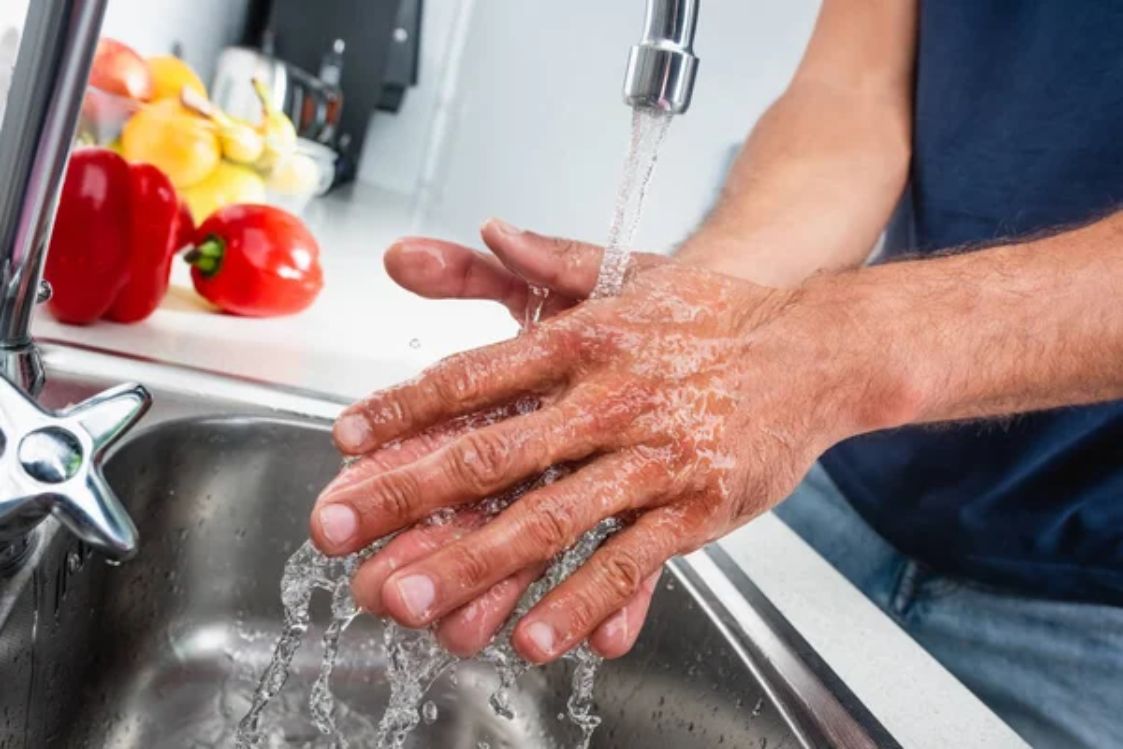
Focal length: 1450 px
**Which of the red bell pepper at <111, 240> and the spot at pixel <1013, 324> is at the front, depth-wise?**
The spot at pixel <1013, 324>.

**Distance from the red bell pepper at <111, 240> to the spot at pixel <1013, 324>?**
Roughly 0.509 meters.

**The spot at pixel <736, 249> from the spot at pixel <242, 643>, distance?**
Roughly 0.363 meters.

**Estimate how far from the lens the spot at pixel <964, 583> is.**
Roughly 0.907 meters.

**From this vantage point, how far off is the spot at pixel <242, 643>?**
Roughly 0.814 meters.

**For this image, determine the depth of the spot at pixel <736, 249>.**
Roughly 0.854 meters.

